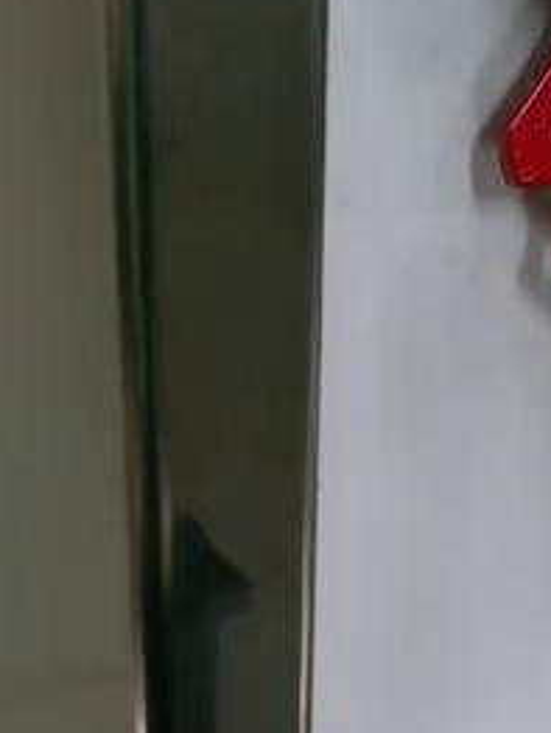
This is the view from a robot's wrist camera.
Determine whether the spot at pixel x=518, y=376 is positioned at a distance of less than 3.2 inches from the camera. nope
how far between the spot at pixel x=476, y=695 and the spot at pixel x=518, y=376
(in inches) approx. 1.8 inches
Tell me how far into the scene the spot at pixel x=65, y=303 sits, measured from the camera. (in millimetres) approx. 112 millimetres
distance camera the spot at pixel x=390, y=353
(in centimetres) approx. 12.7 centimetres
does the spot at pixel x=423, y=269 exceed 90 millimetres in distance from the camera yep
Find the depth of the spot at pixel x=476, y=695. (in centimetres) approx. 14.6 centimetres
